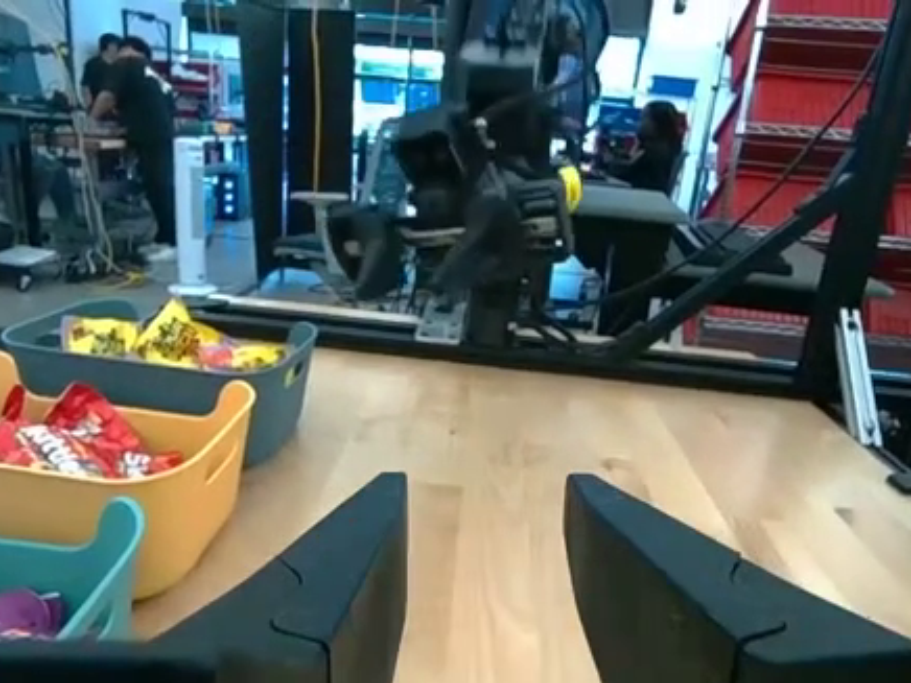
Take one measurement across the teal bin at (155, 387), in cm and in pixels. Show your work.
Real span ≈ 19.4 cm
Edge pixels: (16, 361), (304, 397)
Span in the image = √((304 − 16)² + (397 − 361)²) = 290 px
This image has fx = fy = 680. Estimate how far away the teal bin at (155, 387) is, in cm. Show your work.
Depth = focal length × real span ÷ span in the image = 680 × 19.4 ÷ 290 = 45.5 cm
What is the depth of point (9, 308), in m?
3.692
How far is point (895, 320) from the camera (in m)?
2.986
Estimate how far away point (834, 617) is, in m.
0.062
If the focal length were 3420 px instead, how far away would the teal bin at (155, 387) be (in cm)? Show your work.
Depth = focal length × real span ÷ span in the image = 3420 × 19.4 ÷ 290 = 228.8 cm
